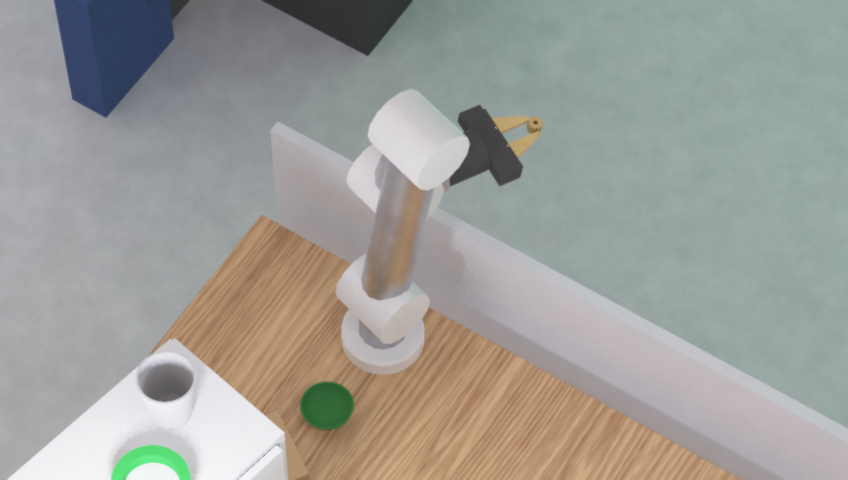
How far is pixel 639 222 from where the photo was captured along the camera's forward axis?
509.2cm

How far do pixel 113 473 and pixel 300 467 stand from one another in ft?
1.489

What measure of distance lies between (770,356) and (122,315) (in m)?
1.260

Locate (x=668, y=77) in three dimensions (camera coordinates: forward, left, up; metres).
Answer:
(5.282, -0.506, 0.337)

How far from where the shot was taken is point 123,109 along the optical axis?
522.7cm

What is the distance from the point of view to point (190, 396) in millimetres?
3363

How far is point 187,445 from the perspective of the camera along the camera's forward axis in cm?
341.5

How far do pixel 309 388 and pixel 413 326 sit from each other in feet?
0.603

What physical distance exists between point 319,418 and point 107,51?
1.473 m

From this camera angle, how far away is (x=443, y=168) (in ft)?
11.533

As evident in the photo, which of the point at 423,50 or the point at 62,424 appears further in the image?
the point at 423,50

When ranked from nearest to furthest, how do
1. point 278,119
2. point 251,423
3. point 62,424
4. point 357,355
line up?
point 251,423 < point 357,355 < point 62,424 < point 278,119

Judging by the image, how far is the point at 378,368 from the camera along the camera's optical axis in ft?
12.640

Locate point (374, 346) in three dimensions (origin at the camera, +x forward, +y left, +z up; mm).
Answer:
(3852, 75, -161)

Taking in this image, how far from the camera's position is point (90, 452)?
3408 mm

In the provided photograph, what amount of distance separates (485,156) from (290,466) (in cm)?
54.0

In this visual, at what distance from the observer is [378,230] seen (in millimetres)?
3646

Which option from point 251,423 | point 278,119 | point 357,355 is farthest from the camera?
point 278,119

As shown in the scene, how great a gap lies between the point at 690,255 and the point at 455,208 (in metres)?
0.477

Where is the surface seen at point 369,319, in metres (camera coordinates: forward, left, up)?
(3.760, 0.080, -0.117)

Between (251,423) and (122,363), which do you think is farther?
(122,363)

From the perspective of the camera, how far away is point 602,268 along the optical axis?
503.4 cm
